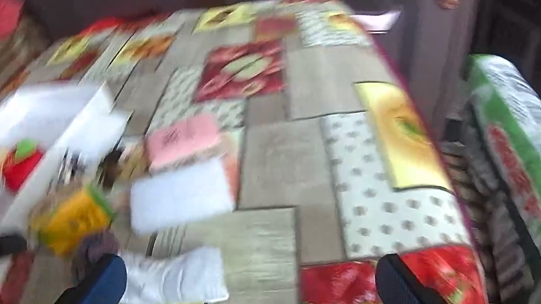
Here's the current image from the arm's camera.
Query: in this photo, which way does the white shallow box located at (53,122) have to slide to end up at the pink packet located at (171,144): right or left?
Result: right
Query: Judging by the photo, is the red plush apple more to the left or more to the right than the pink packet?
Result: left
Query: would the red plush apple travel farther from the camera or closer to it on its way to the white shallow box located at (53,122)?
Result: farther
